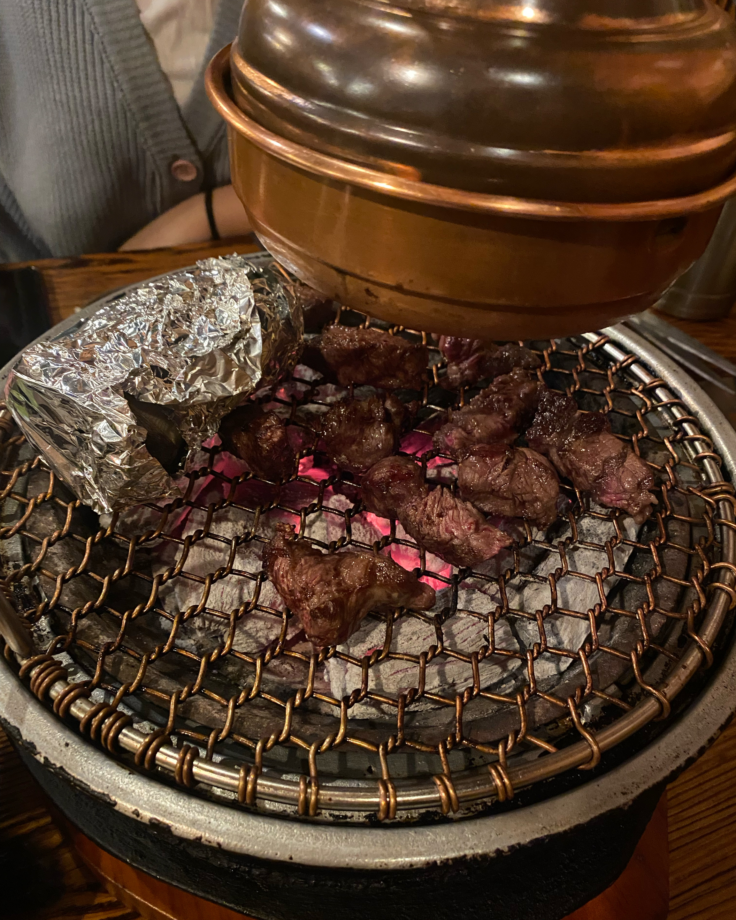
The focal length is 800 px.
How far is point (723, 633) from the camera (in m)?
0.264
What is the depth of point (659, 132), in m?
0.181
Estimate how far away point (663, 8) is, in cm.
18.3
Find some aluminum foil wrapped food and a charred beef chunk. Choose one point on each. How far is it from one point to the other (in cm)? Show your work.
Aluminum foil wrapped food: at (155, 377), depth ≈ 28.7 cm
Charred beef chunk: at (338, 586), depth ≈ 26.5 cm
Gap across the image ≈ 9.8 cm
Depth gap = 28.7 − 26.5 = 2.2 cm
Straight-line distance = √(gap across the image² + depth gap²) = √(9.8² + 2.2²) = 10.0 cm
